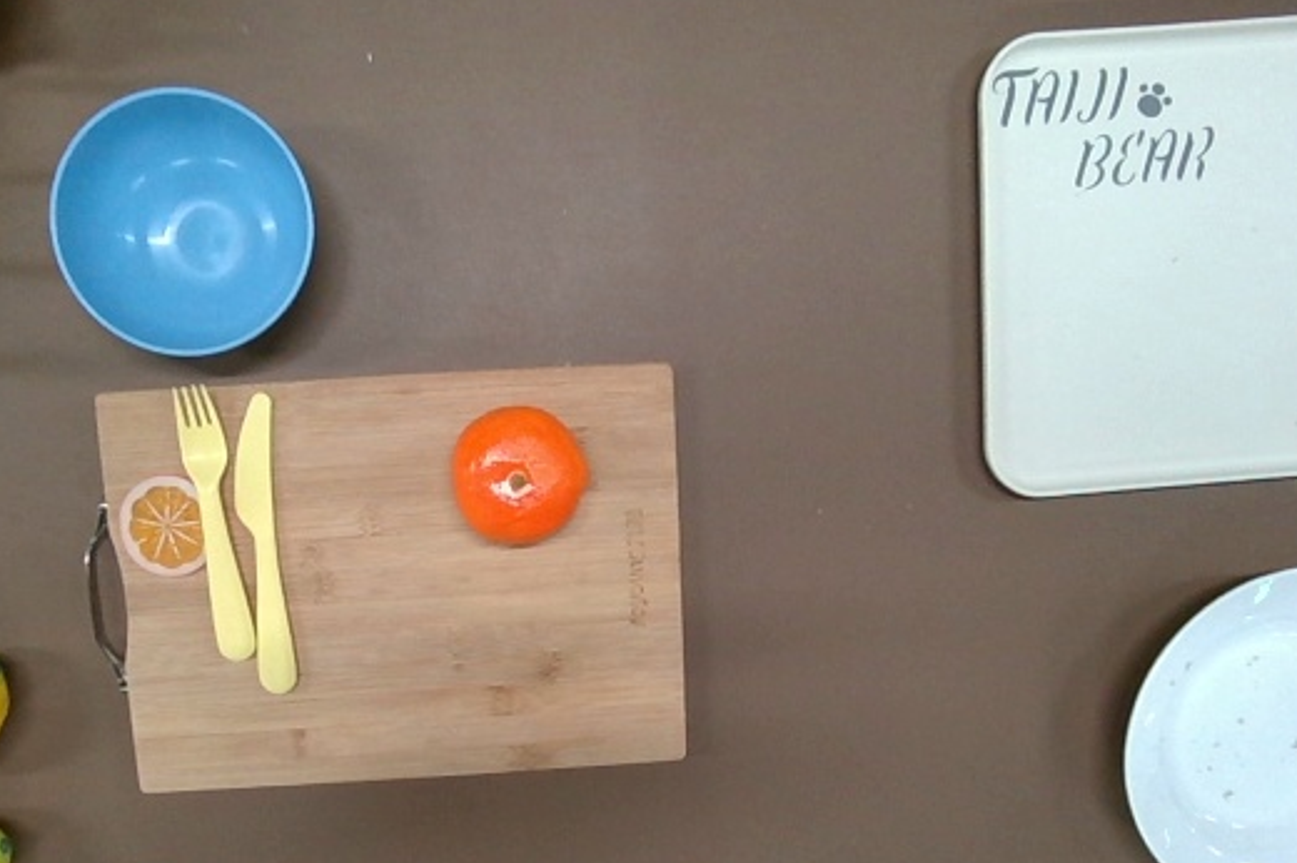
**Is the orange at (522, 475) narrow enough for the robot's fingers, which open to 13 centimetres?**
yes

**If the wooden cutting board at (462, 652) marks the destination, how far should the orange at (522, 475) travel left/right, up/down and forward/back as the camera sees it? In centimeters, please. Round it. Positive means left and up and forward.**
[4, -10, 7]

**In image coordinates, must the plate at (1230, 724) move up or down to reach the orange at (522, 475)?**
up

